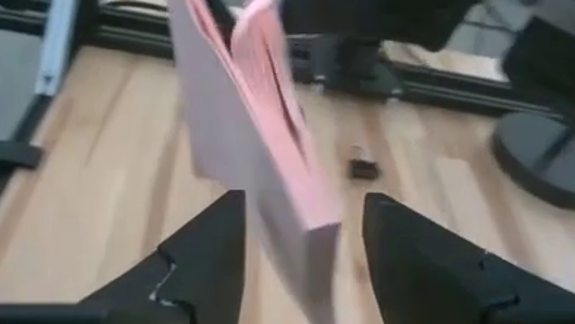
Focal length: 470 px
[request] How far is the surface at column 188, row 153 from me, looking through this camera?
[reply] Approximately 50 cm.
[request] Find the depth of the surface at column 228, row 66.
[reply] Approximately 9 cm.
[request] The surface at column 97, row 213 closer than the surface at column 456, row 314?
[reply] No.
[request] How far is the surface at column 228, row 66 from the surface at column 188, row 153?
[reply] Approximately 42 cm.
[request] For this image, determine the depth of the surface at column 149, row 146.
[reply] Approximately 49 cm.
